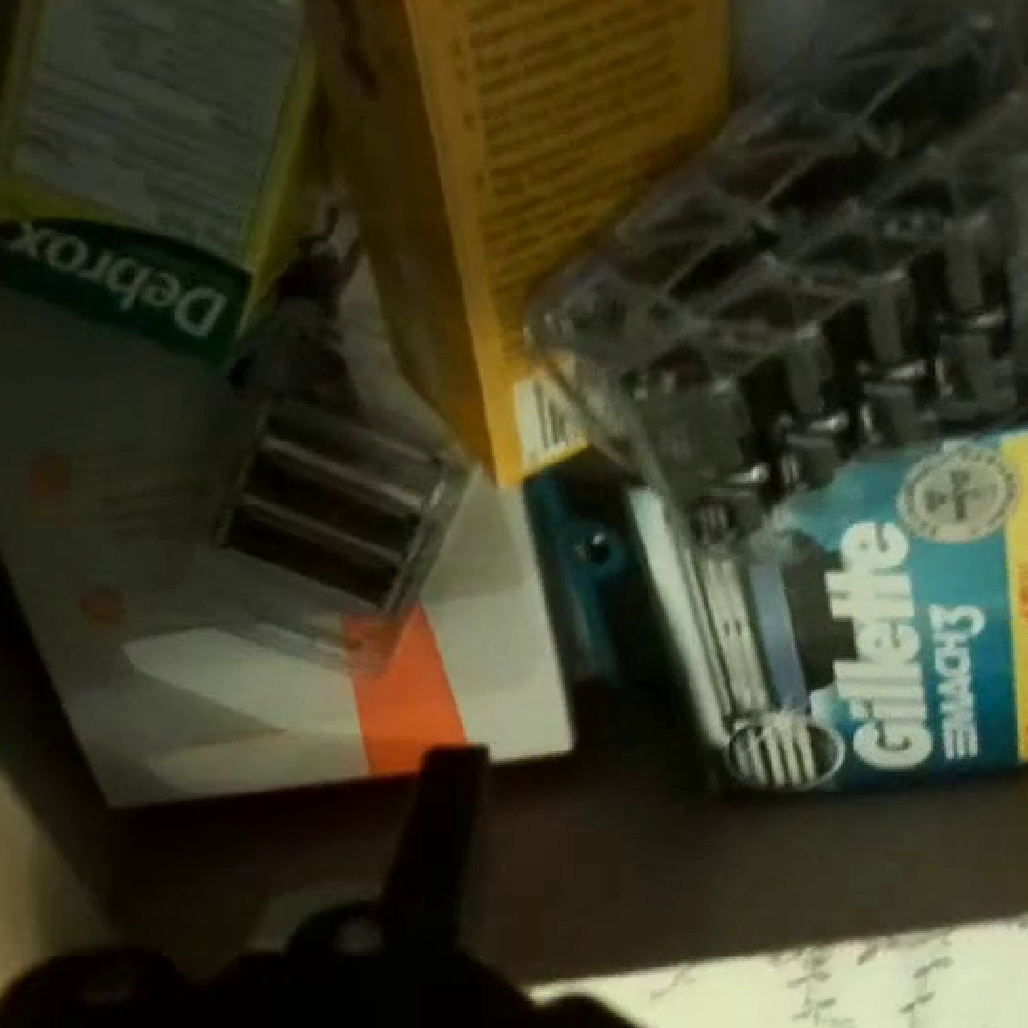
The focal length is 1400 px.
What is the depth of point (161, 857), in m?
0.324
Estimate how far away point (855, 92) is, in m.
0.202
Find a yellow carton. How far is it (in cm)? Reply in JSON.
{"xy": [142, 206], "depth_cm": 22.9}
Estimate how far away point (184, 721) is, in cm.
31.2
